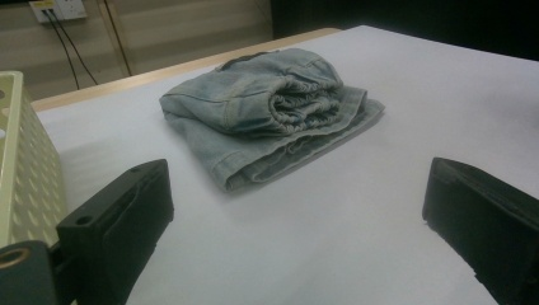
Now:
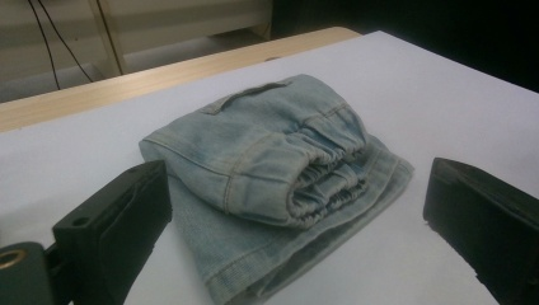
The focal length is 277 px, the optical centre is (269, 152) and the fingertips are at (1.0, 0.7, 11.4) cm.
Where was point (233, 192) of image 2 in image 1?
[230, 109]
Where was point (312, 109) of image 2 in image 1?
[293, 64]
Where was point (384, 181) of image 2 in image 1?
[354, 108]
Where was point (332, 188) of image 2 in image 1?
[309, 108]
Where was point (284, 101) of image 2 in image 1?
[271, 60]
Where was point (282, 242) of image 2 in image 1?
[270, 143]
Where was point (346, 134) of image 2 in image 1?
[321, 76]
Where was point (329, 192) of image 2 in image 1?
[306, 110]
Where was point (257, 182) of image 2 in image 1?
[247, 97]
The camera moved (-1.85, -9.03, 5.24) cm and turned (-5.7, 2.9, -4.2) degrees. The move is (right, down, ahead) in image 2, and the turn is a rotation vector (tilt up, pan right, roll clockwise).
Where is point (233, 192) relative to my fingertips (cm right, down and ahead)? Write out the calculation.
Match in image 1: (230, 109)
Lens distortion: small
Corrected for the turn = (230, 109) rotated by (5.7, -2.9, 4.2) degrees = (219, 76)
Disparity in y = 76 - 192 = -116 px
Pixels from centre = 76 - 152 = -76 px
Depth = (focal length × move down - pixels from centre × move ahead) / disparity = (277 × (-9.03) - (-76) × 5.24) / (-116) = (-2501.31 - (-398.24)) / (-116) = -2103.07 / (-116) = 18.1 cm
Right of the camera = (x - centre x) × depth / focal length = (233 - 269) × 18.1 / 277 = -2.4 cm
Down from the camera = (y - centre y) × depth / focal length = (192 - 152) × 18.1 / 277 = 2.6 cm
From the fingertips = (right, down, depth) - fingertips = (-2.4, 2.6, 18.1) - (1.0, 0.7, 11.4) = (-3.4, 1.9, 6.7) cm
Between the fingers? no
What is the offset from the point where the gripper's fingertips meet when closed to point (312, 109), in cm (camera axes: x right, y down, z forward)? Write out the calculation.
Match in image 1: (293, 64)
Lens distortion: small
Corrected for the turn = (293, 64) rotated by (5.7, -2.9, 4.2) degrees = (287, 35)
Disparity in y = 35 - 109 = -74 px
Pixels from centre = 35 - 152 = -117 px
Depth = (focal length × move down - pixels from centre × move ahead) / disparity = (277 × (-9.03) - (-117) × 5.24) / (-74) = (-2501.31 - (-613.08)) / (-74) = -1888.23 / (-74) = 25.5 cm
Right of the camera = (x - centre x) × depth / focal length = (312 - 269) × 25.5 / 277 = 4.0 cm
Down from the camera = (y - centre y) × depth / focal length = (109 - 152) × 25.5 / 277 = -4.0 cm
From the fingertips = (right, down, depth) - fingertips = (4.0, -4.0, 25.5) - (1.0, 0.7, 11.4) = (3.0, -4.7, 14.1) cm
Between the fingers? no
